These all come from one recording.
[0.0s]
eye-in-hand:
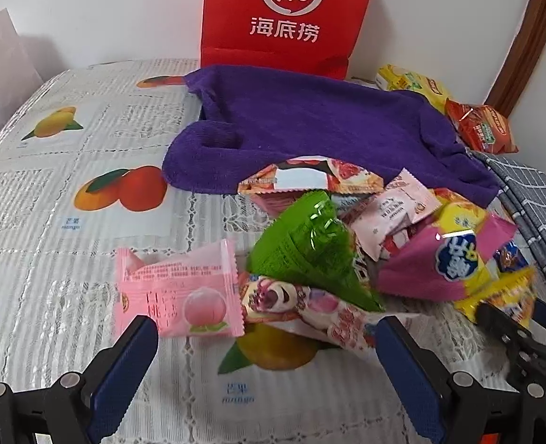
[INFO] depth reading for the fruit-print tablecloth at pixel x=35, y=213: 18.4 centimetres.
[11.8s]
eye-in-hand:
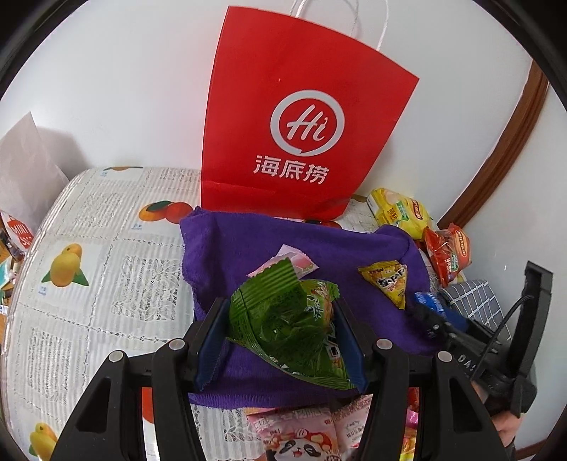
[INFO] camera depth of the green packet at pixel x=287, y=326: 9.3 centimetres.
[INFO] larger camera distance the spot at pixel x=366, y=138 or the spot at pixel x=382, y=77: The spot at pixel x=366, y=138.
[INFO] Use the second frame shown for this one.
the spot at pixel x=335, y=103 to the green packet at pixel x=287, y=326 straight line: 22.3 centimetres.
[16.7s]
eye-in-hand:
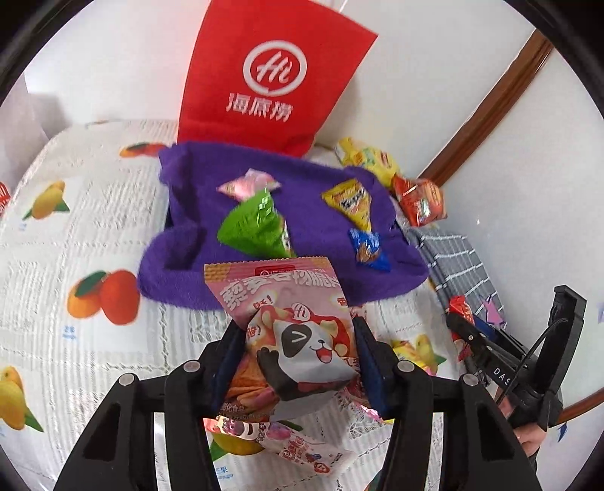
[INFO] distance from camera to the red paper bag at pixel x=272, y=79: 24.1 centimetres.
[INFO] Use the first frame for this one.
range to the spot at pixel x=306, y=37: 35.4 centimetres.
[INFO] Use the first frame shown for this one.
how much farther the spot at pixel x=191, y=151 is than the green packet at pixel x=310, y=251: 5.1 centimetres.
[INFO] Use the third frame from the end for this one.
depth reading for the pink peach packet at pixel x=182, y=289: 14.6 centimetres.
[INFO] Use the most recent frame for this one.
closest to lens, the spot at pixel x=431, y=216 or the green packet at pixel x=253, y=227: The green packet at pixel x=253, y=227.
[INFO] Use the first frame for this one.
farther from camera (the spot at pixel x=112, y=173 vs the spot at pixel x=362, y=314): The spot at pixel x=112, y=173.
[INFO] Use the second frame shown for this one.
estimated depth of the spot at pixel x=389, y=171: 41.8 centimetres.
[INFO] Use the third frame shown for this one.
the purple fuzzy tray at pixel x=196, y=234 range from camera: 20.8 centimetres.
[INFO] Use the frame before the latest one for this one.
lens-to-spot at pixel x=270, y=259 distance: 26.7 centimetres.
